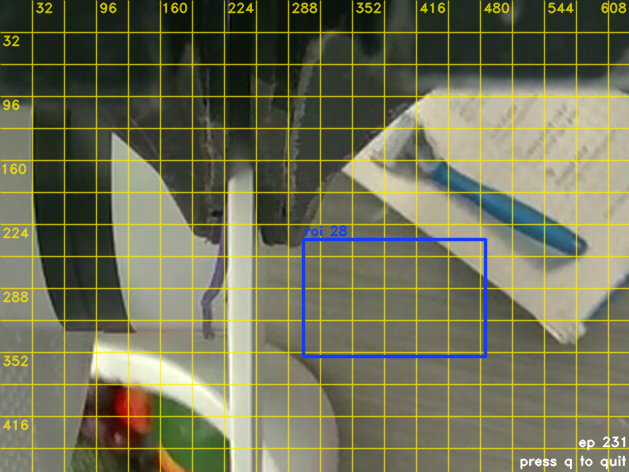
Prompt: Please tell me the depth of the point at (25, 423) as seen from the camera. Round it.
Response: 8 inches or so.

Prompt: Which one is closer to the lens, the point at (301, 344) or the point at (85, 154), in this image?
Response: The point at (85, 154) is closest.

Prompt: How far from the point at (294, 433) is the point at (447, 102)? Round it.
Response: About 7 inches apart.

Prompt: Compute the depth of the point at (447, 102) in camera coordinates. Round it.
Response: I'd say 17 inches.

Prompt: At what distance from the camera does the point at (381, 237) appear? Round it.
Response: 19 inches or so.

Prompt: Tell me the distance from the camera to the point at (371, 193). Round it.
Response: Around 19 inches.

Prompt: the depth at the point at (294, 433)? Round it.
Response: Approximately 17 inches.

